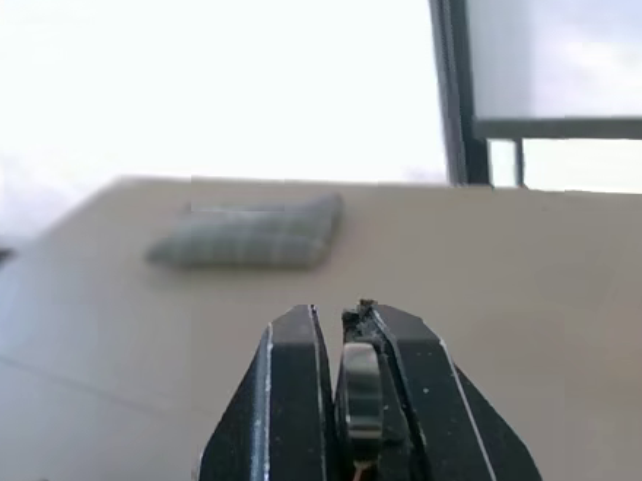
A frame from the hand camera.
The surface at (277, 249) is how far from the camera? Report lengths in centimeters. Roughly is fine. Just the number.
61
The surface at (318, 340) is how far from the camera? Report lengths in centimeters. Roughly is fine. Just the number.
8
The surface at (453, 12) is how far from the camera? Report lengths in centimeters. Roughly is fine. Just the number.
76
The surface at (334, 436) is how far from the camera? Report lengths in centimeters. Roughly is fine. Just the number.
6
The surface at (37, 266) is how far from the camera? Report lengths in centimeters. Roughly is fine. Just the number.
77
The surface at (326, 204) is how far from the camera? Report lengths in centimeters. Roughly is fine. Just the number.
66
